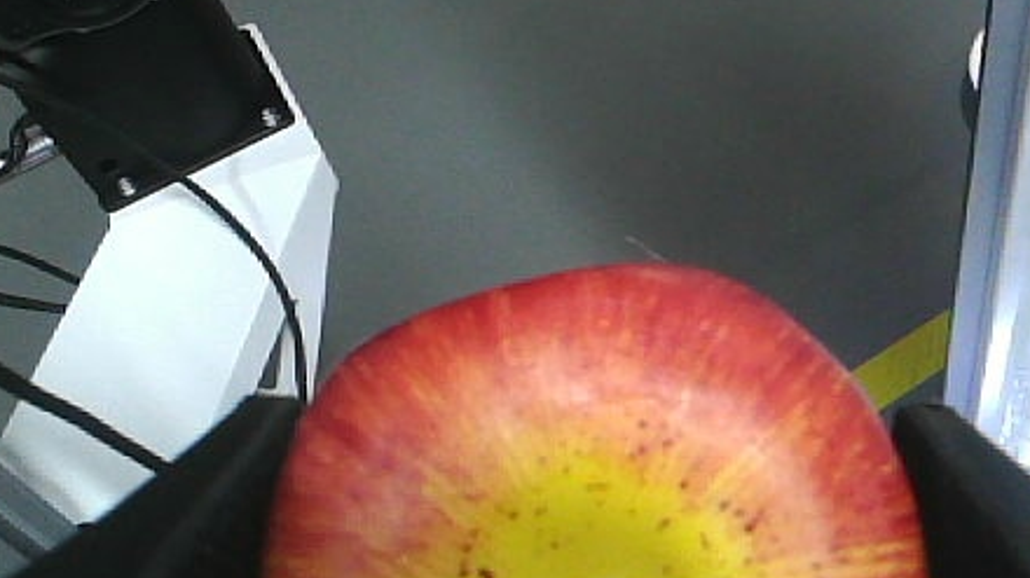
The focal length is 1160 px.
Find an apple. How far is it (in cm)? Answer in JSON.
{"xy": [598, 546], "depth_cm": 9.3}
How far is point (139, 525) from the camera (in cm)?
8.9
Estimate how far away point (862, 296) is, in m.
1.33
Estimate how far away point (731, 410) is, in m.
0.10
